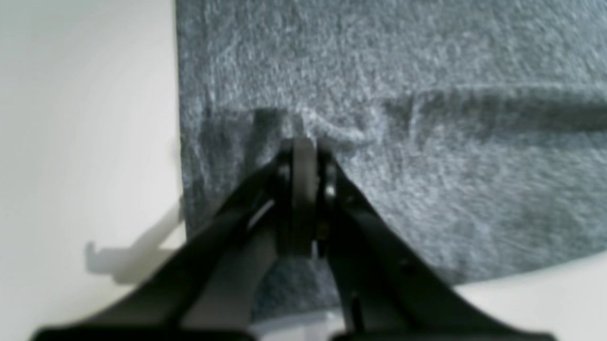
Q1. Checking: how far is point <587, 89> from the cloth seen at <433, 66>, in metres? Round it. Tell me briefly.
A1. ~0.08 m

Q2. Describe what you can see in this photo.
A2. A piece of heathered grey fabric lies on a plain white surface and runs out of view at the top and right. It has some creases and raised folds. A dark, blurry gripper reaches in from the bottom of the view over the fabric.

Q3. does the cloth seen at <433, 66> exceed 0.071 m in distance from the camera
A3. Yes.

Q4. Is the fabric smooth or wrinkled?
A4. It is somewhat wrinkled, with a few raised folds across it.

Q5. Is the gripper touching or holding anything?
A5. The dark gripper is over the grey fabric and seems to be at or very near its surface, but it's not clear that it has hold of any.

